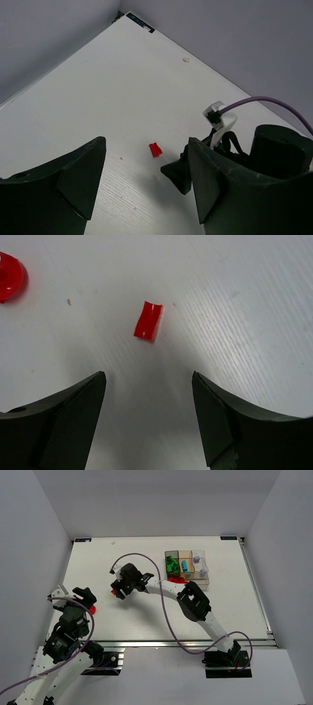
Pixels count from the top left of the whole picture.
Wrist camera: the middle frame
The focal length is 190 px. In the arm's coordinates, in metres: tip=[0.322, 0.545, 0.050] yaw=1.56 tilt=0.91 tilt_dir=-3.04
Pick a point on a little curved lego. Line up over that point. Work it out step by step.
Little curved lego: at (149, 321)
Where the gripper would land: (154, 373)
Error right in the image ≈ -0.002 m
Error up in the image ≈ 0.046 m
Image right, in the arm's axes = (cos(yaw), sin(yaw)) = (cos(1.56), sin(1.56)) = (0.011, 1.000)
Image up, in the arm's axes = (-sin(yaw), cos(yaw)) = (-1.000, 0.011)
Move = error right × image right + error up × image up = -0.002 × (0.011, 1.000) + 0.046 × (-1.000, 0.011) = (-0.046, -0.001) m
Goal = tip + move = (0.322, 0.545) + (-0.046, -0.001) = (0.276, 0.544) m
Distance to move = √((-0.046)² + (-0.001)²) = 0.046 m
Lined up to begin with (within 0.02 m)? 0.046 ≥ 0.02, so no
